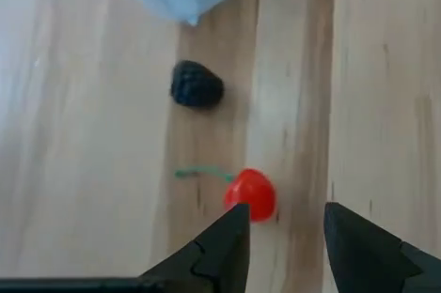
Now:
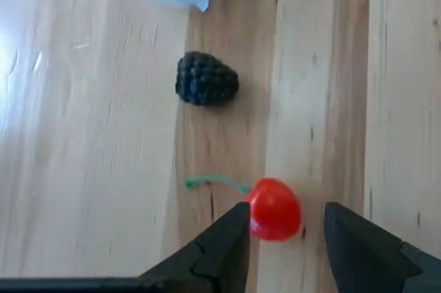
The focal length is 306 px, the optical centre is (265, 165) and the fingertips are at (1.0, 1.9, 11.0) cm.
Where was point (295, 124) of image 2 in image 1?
[271, 124]
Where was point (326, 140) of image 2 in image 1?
[297, 138]
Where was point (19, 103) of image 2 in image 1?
[19, 100]
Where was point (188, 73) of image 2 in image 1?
[182, 80]
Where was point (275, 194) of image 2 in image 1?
[254, 183]
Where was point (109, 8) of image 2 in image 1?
[107, 19]
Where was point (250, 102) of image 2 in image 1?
[233, 105]
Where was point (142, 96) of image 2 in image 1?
[137, 97]
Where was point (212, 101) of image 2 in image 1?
[201, 104]
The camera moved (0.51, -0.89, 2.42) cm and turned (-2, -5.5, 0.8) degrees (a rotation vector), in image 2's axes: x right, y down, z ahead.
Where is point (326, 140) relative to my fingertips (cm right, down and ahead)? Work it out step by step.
Same point in image 1: (297, 138)
Lens distortion: small
Without the rotation = (297, 138) rotated by (2, 5.5, -0.8) degrees = (327, 126)
Disparity in y = 126 - 140 = -14 px
Pixels from centre = 126 - 165 = -39 px
Depth = (focal length · move down - pixels from centre · move ahead) / disparity = (306 · (-0.89) - (-39) · 2.42) / (-14) = (-272.34 - (-94.38)) / (-14) = -177.96 / (-14) = 12.7 cm
Right of the camera = (x - centre x) · depth / focal length = (326 - 265) · 12.7 / 306 = 2.5 cm
Down from the camera = (y - centre y) · depth / focal length = (140 - 165) · 12.7 / 306 = -1.0 cm
Offset = (right, down, depth) - fingertips = (2.5, -1.0, 12.7) - (1.0, 1.9, 11.0) = (1.5, -2.9, 1.7) cm
Between the fingers? no
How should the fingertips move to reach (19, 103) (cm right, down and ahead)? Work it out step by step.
Same point in image 1: (19, 100)
Lens distortion: small
Without the rotation = (19, 100) rotated by (2, 5.5, -0.8) degrees = (62, 97)
Disparity in x = 62 - 19 = 43 px
Pixels from centre = 62 - 265 = -203 px
Depth = (focal length · move right - pixels from centre · move ahead) / disparity = (306 · 0.51 - (-203) · 2.42) / 43 = (156.06 - (-491.26)) / 43 = 647.32 / 43 = 15.1 cm
Right of the camera ≈ -12.4 cm
Down from the camera ≈ -3.1 cm
Offset = (right, down, depth) - fingertips = (-12.4, -3.1, 15.1) - (1.0, 1.9, 11.0) = (-13.4, -5.0, 4.1) cm
Between the fingers? no
